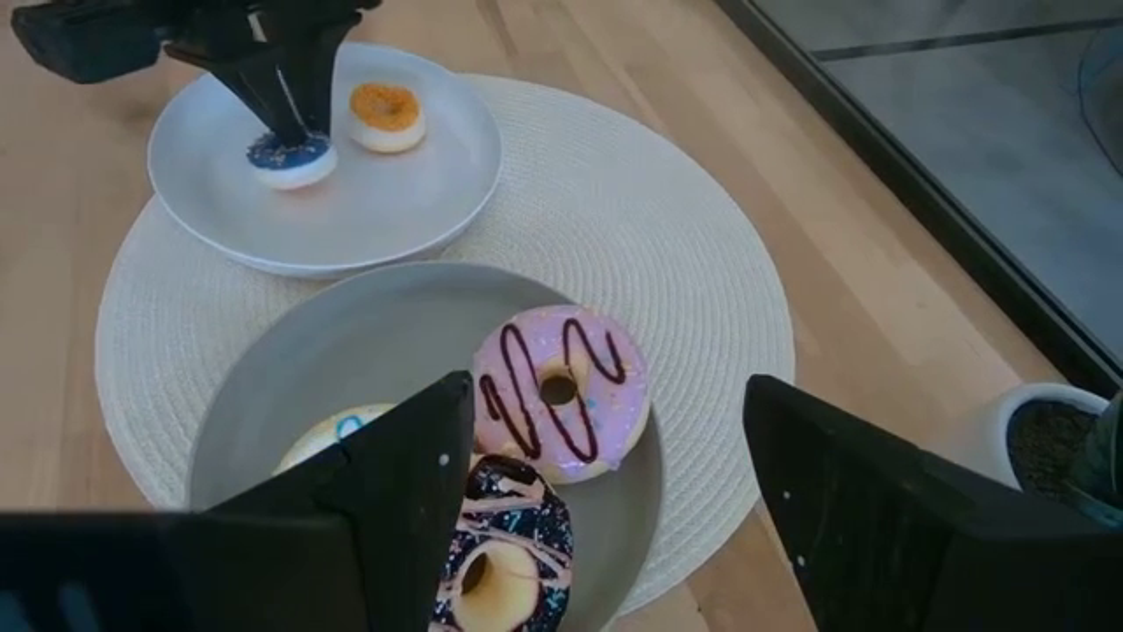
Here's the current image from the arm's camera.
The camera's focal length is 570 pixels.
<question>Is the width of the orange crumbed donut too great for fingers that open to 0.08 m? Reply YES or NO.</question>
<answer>NO</answer>
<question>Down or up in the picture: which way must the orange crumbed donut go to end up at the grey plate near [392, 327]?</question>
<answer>down</answer>
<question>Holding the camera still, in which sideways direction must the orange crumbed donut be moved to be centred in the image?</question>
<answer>right</answer>
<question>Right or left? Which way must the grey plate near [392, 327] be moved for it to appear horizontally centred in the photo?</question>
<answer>right</answer>
